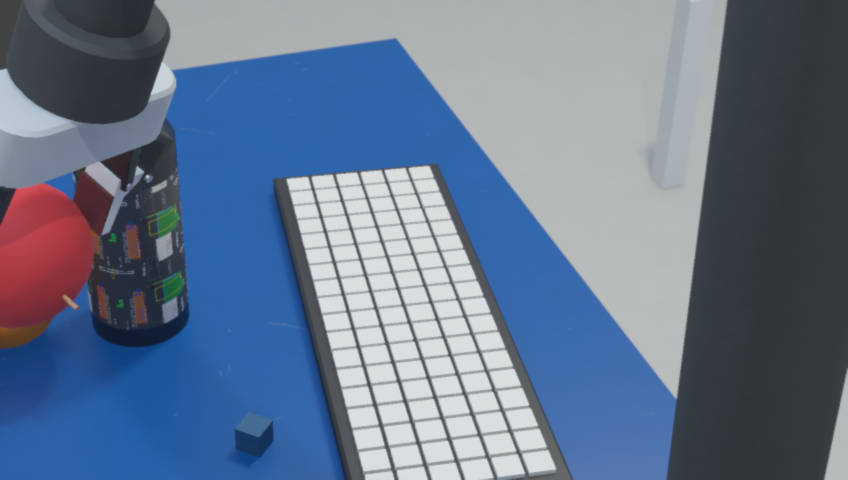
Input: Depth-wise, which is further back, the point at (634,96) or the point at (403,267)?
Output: the point at (634,96)
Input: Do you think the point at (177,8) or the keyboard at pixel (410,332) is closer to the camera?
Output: the keyboard at pixel (410,332)
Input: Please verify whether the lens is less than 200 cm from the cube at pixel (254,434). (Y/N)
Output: Y
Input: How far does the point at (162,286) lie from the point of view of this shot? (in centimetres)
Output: 91.5 cm
